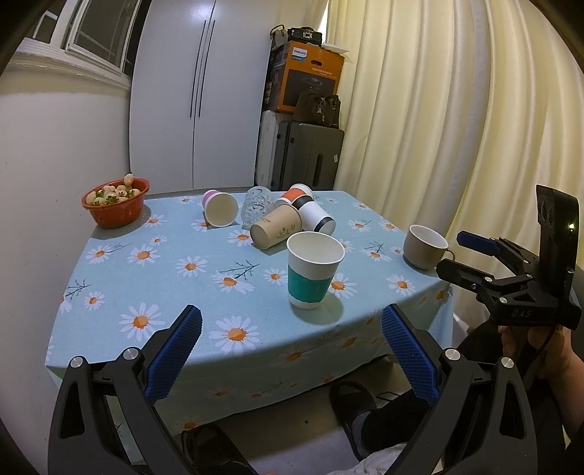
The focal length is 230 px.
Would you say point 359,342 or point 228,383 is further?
point 359,342

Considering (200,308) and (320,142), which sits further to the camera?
(320,142)

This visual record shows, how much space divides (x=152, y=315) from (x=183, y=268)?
107 millimetres

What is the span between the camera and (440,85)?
2.268 feet

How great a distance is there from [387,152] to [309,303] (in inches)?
44.50

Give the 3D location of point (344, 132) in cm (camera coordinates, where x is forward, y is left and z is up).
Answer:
(132.4, -33.8, 72.6)

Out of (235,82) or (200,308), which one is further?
(235,82)

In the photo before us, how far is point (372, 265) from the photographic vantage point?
1.417 feet

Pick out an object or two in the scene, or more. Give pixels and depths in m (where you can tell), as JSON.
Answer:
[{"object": "orange-banded cup", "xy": [298, 193]}, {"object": "pink cup", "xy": [219, 208], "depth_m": 0.453}, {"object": "suitcase", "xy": [310, 155], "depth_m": 1.329}, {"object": "beige mug", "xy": [424, 246], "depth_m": 0.402}, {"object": "daisy tablecloth", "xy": [183, 292], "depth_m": 0.297}, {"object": "teal-banded paper cup", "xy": [315, 275], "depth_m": 0.269}]

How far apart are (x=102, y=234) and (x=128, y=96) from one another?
140.7 centimetres

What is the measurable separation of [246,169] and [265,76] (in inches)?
30.40

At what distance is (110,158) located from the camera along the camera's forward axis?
3.050 ft

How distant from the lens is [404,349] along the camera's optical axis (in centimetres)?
8.3

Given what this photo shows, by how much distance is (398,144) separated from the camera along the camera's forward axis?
1.044 metres

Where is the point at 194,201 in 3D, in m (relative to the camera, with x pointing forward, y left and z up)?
(0.563, 0.266, 0.114)

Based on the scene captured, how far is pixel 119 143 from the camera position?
1.044 metres

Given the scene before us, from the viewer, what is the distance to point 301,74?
119.0cm

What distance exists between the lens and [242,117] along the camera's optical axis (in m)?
1.471
